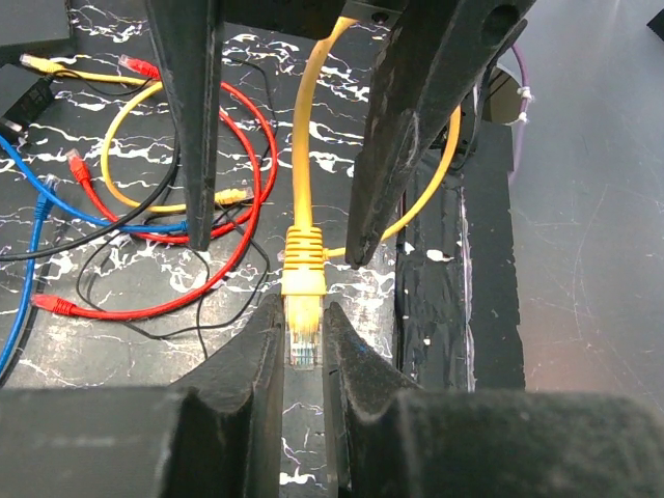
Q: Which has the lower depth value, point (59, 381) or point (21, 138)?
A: point (59, 381)
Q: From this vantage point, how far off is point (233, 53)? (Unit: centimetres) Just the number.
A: 52.7
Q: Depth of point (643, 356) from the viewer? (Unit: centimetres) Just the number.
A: 46.3
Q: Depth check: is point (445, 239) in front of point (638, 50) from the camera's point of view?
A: Yes
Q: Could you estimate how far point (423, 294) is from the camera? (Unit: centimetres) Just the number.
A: 45.3
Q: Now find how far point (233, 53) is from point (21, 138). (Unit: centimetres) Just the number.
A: 25.0
